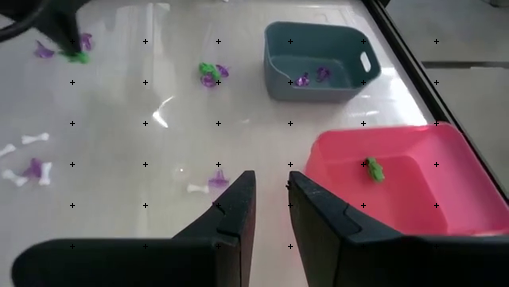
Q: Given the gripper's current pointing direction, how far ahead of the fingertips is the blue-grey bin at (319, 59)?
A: Around 340 mm forward.
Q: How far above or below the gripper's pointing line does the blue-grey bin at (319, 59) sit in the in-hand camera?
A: Should be 34 mm up.
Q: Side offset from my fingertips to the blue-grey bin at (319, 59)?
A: 95 mm right, approximately.
